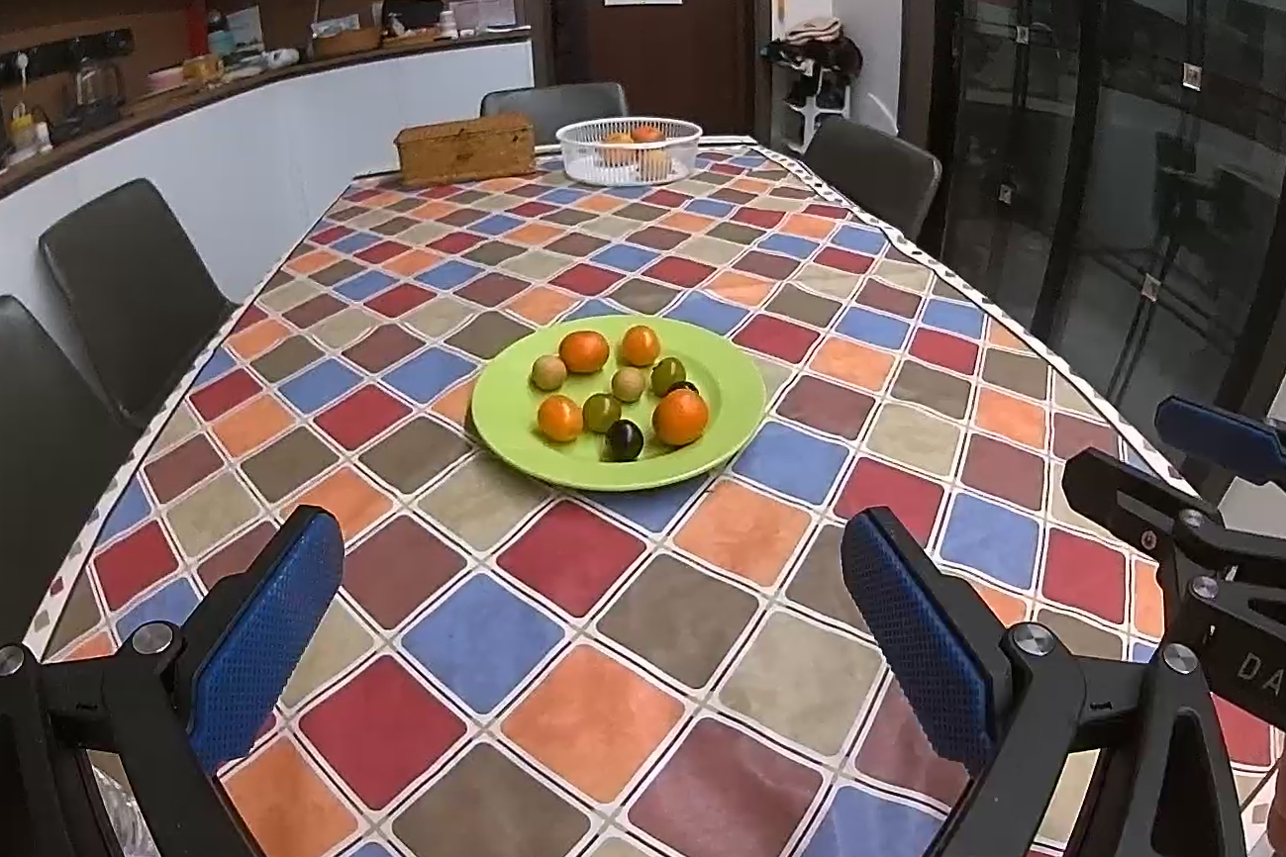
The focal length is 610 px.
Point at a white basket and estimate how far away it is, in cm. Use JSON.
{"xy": [630, 151], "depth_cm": 94.9}
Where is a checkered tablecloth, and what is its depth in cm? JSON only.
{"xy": [600, 656], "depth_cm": 28.6}
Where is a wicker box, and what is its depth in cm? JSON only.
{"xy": [466, 148], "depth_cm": 106.6}
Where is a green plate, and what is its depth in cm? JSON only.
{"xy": [729, 394], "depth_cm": 46.0}
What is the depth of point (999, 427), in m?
0.415
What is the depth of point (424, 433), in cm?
45.8
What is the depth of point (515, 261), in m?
0.738
